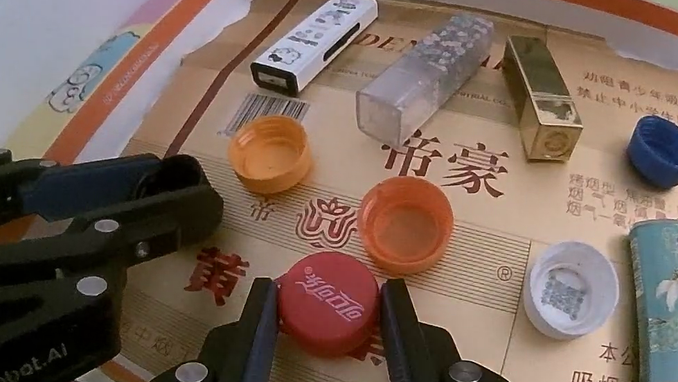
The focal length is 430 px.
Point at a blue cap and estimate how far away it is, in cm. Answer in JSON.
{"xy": [661, 151], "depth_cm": 13.3}
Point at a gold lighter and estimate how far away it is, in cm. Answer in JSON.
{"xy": [549, 123], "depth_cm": 13.6}
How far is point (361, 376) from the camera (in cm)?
11.9
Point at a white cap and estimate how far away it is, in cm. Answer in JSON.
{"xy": [568, 294], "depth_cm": 11.4}
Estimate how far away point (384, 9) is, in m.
0.22
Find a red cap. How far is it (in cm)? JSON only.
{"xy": [326, 294], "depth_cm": 11.6}
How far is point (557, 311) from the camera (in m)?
0.11
